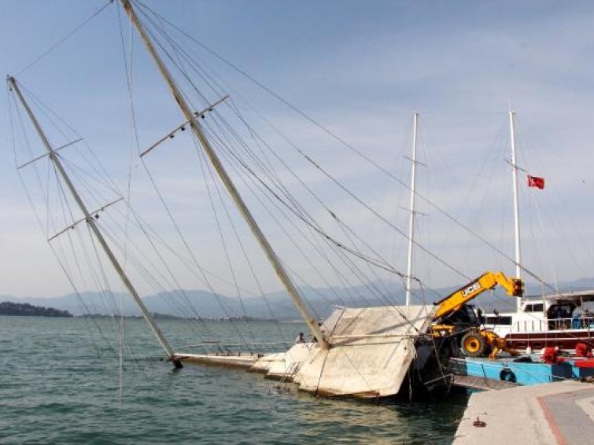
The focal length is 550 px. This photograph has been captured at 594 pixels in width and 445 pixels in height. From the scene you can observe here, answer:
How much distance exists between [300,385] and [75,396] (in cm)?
1058

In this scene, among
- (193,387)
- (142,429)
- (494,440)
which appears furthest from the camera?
(193,387)

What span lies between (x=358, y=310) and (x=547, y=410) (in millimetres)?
15361

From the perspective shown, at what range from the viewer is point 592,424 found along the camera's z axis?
1156 cm

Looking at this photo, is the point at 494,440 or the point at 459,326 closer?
the point at 494,440

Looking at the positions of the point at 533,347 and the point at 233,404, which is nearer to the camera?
the point at 233,404

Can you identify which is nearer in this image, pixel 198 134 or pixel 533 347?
pixel 198 134

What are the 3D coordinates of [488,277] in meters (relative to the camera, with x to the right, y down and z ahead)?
(10.06, 2.87, 28.77)

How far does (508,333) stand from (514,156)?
53.7ft

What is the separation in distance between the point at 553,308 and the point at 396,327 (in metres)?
19.6

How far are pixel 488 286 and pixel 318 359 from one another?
10026mm

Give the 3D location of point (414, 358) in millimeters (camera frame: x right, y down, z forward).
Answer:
(4873, 5678, 22807)

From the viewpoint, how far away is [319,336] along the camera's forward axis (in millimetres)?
25455

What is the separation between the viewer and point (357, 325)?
26.7m

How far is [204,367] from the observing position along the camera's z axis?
3945cm

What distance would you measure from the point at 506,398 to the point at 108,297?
24026 millimetres

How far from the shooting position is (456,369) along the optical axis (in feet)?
83.3

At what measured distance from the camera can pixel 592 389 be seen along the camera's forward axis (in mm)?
16784

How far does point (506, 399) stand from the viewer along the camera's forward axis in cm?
1521

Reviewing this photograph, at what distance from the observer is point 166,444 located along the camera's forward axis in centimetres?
1702

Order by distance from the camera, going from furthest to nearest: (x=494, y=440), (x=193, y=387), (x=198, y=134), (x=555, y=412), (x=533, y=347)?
1. (x=533, y=347)
2. (x=193, y=387)
3. (x=198, y=134)
4. (x=555, y=412)
5. (x=494, y=440)

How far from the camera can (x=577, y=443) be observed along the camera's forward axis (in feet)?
33.0

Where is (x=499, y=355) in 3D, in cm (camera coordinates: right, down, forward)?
(1107, 730, 3004)
